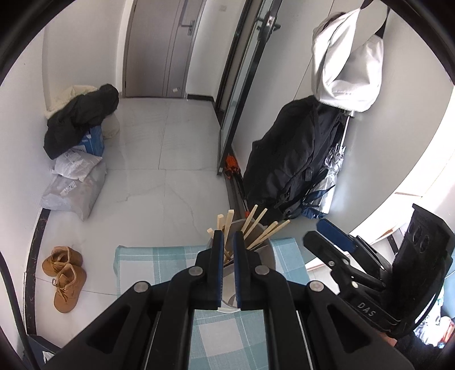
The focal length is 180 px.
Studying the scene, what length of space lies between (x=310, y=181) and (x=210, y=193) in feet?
2.274

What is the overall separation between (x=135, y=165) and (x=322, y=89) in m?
1.123

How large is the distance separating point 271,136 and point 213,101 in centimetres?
183.6

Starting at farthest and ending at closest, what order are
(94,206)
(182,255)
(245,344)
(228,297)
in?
(94,206), (182,255), (245,344), (228,297)

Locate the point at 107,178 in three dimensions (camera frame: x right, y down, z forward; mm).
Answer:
(-752, -100, 916)

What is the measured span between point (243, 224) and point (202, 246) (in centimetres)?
18.2

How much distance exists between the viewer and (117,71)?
4.653 feet

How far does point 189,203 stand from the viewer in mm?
972

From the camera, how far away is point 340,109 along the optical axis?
14.00 inches

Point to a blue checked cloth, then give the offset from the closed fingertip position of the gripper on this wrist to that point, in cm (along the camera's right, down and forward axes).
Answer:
[142, 262], offset (-17.6, 10.7, 18.5)

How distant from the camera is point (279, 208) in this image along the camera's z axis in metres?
0.503

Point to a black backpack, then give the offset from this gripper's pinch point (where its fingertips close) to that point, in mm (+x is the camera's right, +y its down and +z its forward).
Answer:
(285,159), offset (147, -123, 295)

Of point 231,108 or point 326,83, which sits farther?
point 231,108

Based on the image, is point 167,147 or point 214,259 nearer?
point 214,259

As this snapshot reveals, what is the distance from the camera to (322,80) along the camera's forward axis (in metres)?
0.265

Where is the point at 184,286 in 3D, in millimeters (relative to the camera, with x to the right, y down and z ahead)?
(-19, 40, 67)

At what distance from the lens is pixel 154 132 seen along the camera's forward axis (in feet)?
4.422

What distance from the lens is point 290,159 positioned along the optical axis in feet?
1.359

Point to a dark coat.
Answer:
[80,120]

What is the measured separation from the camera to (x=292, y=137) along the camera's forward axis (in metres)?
0.447
